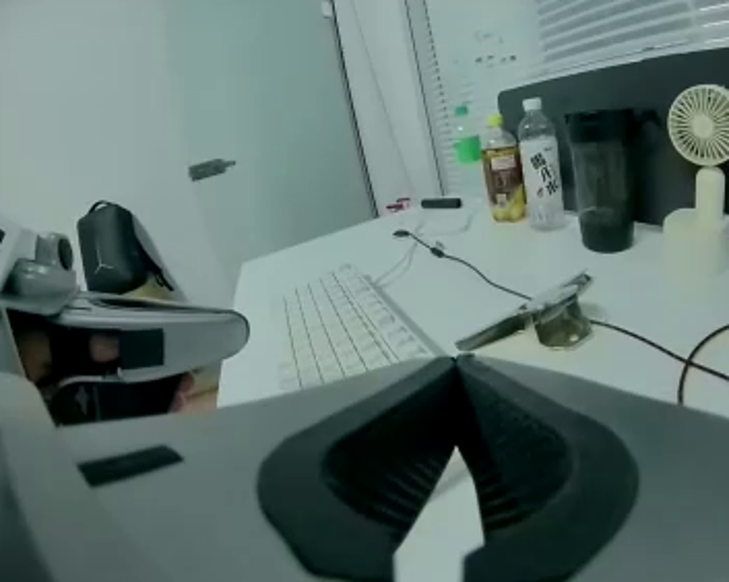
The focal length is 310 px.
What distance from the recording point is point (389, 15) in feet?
4.340

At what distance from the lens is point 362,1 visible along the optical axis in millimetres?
1306

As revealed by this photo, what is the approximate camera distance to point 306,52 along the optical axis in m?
1.386

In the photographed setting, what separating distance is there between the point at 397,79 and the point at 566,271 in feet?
5.716

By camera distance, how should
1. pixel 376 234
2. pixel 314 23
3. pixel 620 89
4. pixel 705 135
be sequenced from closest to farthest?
pixel 705 135, pixel 620 89, pixel 376 234, pixel 314 23

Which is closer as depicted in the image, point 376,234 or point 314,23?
point 376,234

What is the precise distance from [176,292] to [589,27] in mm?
2008

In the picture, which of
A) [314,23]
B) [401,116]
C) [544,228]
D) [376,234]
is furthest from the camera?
[401,116]

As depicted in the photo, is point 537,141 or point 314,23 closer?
point 537,141

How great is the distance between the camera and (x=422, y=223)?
2.219 feet

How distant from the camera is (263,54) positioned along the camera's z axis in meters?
1.336

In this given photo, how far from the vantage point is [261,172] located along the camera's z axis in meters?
1.559

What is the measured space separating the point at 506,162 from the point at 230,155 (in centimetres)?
145.5

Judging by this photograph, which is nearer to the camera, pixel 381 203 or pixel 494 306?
pixel 494 306

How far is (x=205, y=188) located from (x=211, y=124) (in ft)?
1.041

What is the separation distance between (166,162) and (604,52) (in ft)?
5.930

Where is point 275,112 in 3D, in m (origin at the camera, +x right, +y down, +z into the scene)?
(-0.504, -0.882, 1.467)

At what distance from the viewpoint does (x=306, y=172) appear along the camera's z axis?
162.6cm

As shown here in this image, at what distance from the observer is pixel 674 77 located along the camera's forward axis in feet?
0.598

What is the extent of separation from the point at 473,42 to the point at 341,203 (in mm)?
1248

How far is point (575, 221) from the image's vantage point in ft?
1.440

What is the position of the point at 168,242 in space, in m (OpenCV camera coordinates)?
(-1.030, -0.202, 1.589)

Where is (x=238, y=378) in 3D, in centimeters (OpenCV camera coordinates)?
(-14.1, 10.0, 36.3)
